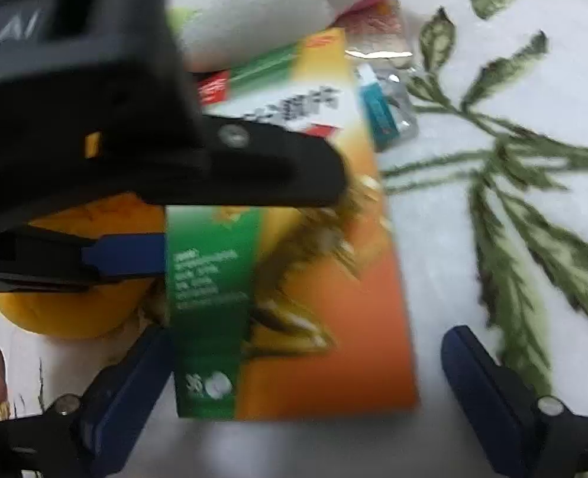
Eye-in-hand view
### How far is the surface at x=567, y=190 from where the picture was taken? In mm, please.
114 mm.

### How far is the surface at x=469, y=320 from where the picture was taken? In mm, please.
109 mm.

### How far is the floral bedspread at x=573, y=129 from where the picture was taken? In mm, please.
125 mm.

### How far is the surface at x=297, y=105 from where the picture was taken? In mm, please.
128 mm.

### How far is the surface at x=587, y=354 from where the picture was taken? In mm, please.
85 mm.

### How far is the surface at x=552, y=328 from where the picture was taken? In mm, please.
95 mm.

